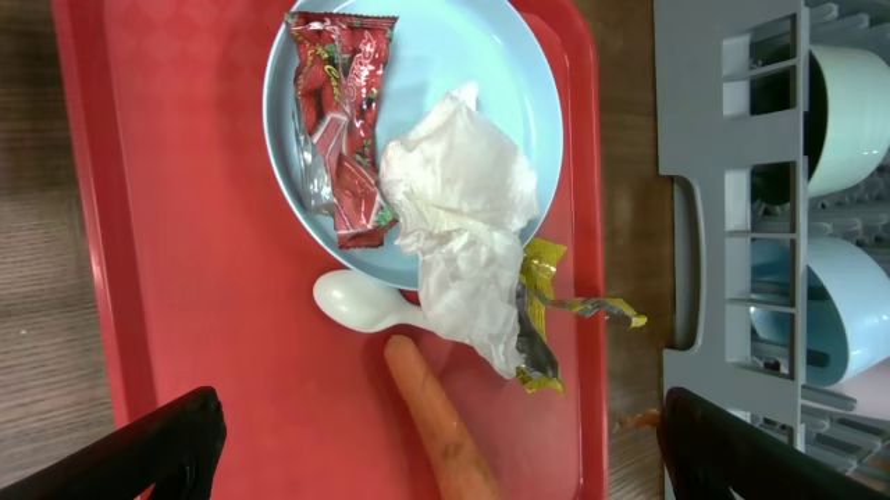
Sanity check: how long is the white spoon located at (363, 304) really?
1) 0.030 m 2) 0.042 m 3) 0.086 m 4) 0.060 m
4
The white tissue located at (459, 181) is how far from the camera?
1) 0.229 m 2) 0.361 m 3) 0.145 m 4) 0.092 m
1
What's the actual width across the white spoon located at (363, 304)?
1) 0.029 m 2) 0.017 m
1
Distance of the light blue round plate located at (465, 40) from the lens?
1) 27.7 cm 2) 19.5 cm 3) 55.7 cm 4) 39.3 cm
1
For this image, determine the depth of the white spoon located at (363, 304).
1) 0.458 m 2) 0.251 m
2
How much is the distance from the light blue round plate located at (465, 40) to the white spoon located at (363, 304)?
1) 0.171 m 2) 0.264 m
1
